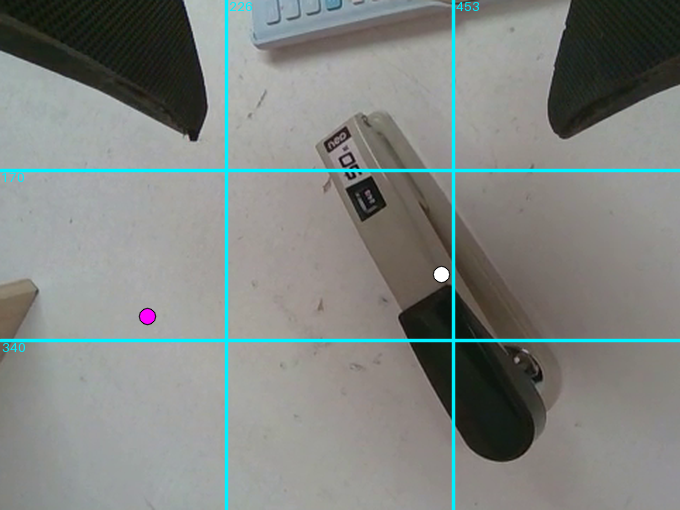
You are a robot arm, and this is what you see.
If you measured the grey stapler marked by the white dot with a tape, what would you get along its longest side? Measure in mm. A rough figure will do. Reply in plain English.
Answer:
Roughly 140 millimetres at its longest.
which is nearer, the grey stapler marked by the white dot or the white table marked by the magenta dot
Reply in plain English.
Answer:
The grey stapler is nearer the lens.
